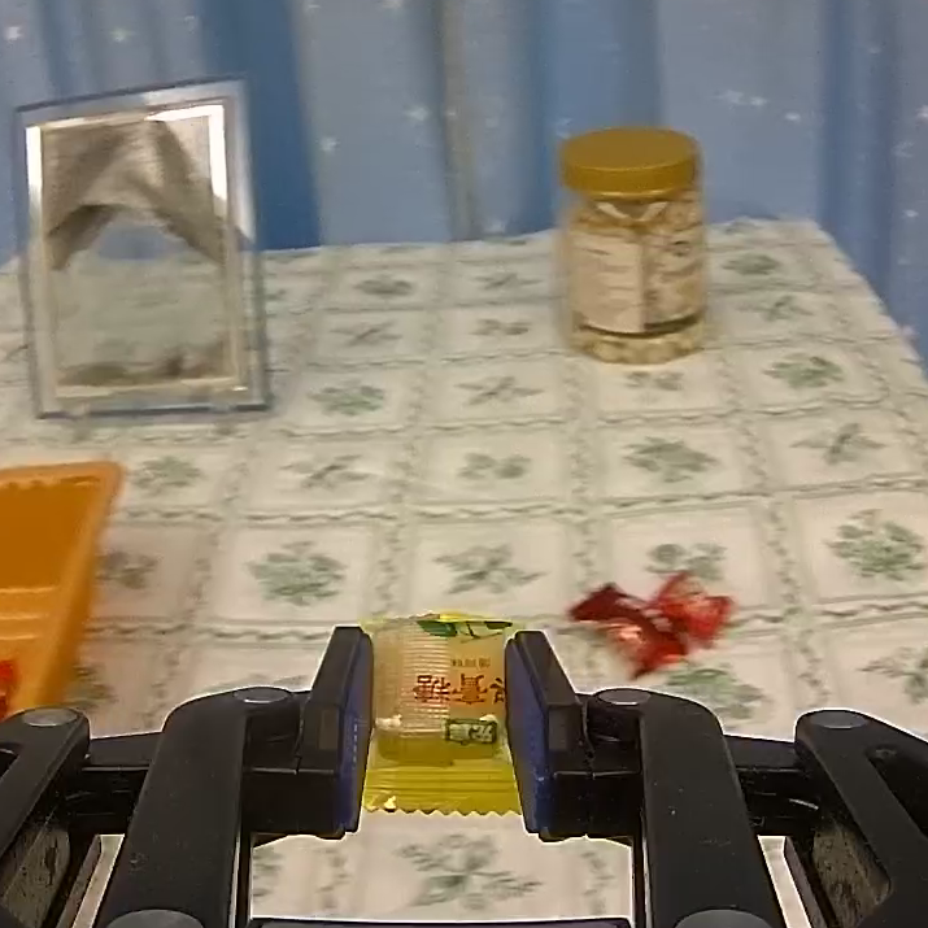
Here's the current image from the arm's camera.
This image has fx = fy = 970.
I'm curious how wide the gold-lidded jar is. -> Roughly 95 mm
Determine the length of the gold-lidded jar. -> Roughly 160 mm
What's the distance from my viewpoint to the yellow snack packet? -> Roughly 122 mm
